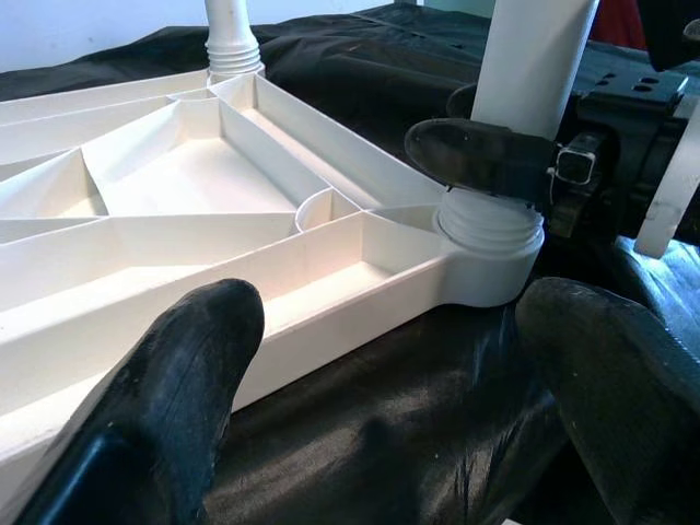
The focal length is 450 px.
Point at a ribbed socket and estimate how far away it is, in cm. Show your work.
Position in the image: (487, 242)
Endpoints: (436, 214), (543, 237)
Apparent span = sqrt((543 - 436)**2 + (237 - 214)**2) = 109 px
Actual span ~ 4.7 cm
Distance from the camera = focal length * actual span / apparent span = 450 * 4.7 / 109 = 19.4 cm
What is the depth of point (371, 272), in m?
0.209
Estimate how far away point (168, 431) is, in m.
0.060
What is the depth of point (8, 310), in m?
0.174
